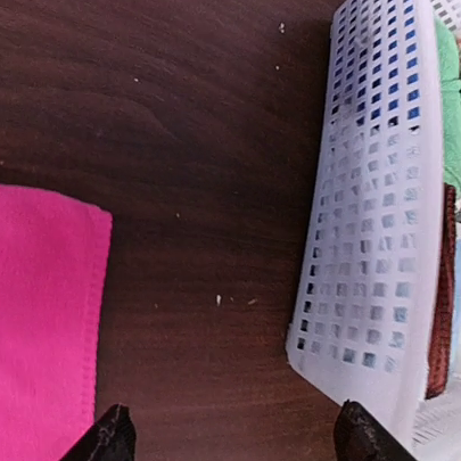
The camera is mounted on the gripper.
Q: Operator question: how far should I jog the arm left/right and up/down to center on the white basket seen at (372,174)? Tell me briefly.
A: It needs 7 cm to the right and 3 cm up.
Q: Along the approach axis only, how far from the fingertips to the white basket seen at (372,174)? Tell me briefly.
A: Something like 12 cm.
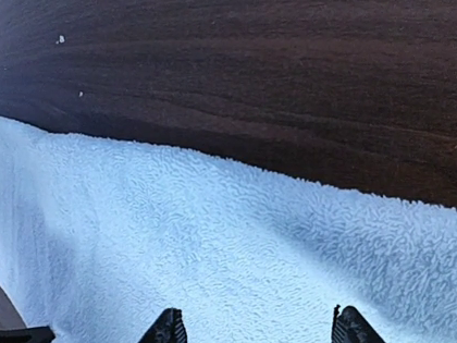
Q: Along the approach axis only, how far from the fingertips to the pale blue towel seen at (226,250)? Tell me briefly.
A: Something like 4 cm.
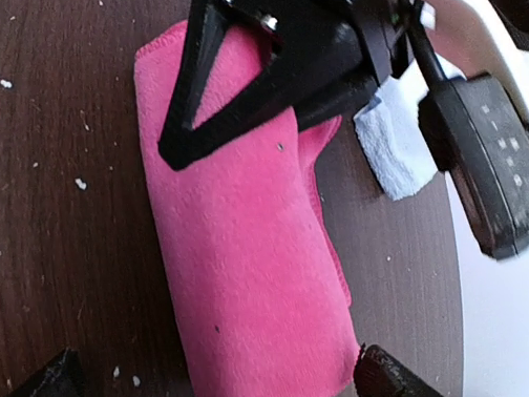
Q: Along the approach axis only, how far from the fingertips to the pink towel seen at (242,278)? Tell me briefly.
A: Something like 2 cm.
